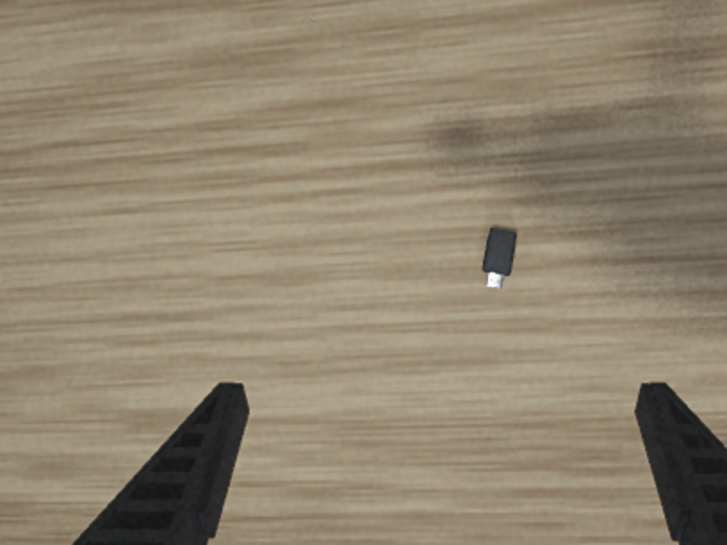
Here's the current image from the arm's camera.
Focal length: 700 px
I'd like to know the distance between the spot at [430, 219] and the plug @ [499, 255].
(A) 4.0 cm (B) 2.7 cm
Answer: A
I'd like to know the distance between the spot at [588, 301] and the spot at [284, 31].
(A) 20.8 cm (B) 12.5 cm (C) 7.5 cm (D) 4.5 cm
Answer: A
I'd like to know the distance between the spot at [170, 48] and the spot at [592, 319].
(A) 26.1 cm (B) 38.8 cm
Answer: A
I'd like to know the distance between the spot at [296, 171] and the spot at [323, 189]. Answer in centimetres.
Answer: 1.7 cm
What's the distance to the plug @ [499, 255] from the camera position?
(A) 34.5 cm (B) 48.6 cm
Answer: A
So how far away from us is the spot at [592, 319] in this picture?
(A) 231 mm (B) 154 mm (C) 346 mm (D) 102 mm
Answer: C
